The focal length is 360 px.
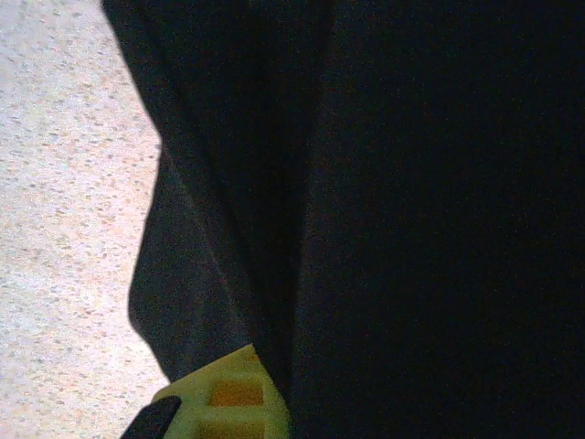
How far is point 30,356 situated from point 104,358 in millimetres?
69

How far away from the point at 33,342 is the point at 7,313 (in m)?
0.03

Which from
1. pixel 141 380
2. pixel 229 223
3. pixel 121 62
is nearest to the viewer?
pixel 229 223

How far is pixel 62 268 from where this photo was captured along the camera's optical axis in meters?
0.28

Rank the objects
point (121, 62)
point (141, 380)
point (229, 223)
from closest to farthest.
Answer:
point (229, 223)
point (121, 62)
point (141, 380)

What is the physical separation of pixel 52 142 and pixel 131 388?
19.7 cm

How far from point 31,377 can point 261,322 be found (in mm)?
335

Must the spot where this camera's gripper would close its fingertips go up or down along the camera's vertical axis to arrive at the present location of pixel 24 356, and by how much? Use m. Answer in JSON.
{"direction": "down", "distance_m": 0.076}

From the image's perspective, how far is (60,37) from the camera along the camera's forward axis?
9.76 inches

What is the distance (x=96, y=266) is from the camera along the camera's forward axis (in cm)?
26.9

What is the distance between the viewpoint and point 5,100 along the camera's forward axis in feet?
0.86

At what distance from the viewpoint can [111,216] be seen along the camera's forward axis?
261 mm

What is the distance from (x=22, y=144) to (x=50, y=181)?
1.37 inches

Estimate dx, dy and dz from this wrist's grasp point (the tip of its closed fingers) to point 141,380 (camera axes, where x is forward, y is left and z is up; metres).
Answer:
(0.183, 0.120, -0.088)

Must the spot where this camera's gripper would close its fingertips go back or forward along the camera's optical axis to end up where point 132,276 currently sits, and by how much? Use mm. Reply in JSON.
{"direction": "forward", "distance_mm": 172}

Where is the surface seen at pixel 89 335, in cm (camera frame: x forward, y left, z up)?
(27.9, 16.1, -8.8)

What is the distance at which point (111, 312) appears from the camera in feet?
0.89

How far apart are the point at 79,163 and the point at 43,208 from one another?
49 millimetres

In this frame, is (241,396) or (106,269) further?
(106,269)

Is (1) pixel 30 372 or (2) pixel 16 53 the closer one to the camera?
(2) pixel 16 53

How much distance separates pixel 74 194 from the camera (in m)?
0.26

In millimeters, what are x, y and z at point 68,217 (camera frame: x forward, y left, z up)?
(267, 170, 4)

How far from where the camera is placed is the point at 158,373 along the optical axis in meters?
0.27

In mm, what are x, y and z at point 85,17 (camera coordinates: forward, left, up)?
(243, 143, 141)

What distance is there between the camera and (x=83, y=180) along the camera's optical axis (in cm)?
26.0

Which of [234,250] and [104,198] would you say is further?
[104,198]

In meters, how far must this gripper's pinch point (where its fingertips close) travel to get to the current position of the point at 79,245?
0.24
